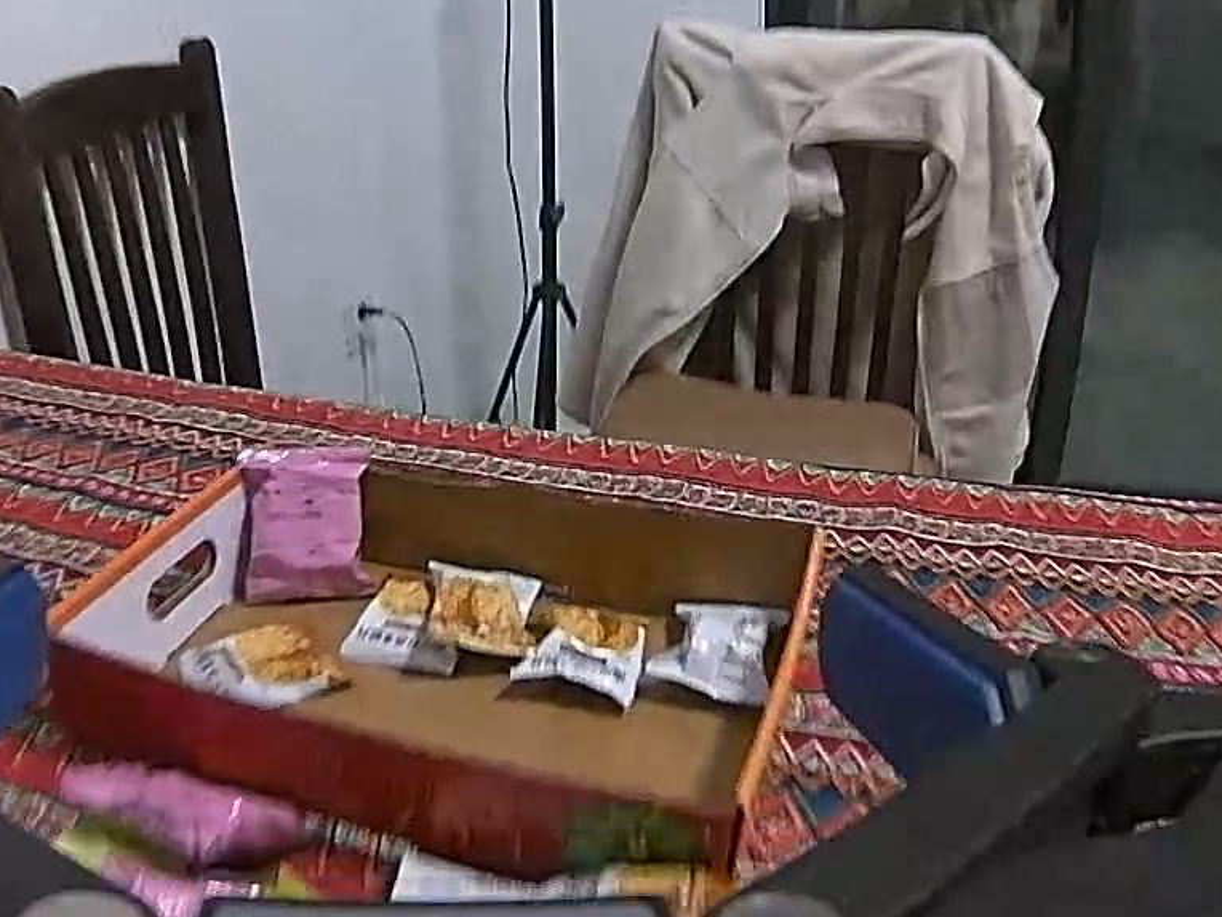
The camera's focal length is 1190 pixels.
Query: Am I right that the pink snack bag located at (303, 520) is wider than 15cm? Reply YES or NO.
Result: NO
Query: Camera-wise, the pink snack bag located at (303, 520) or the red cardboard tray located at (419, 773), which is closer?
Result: the red cardboard tray
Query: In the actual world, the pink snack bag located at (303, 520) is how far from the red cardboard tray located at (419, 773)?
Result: about 0.234m
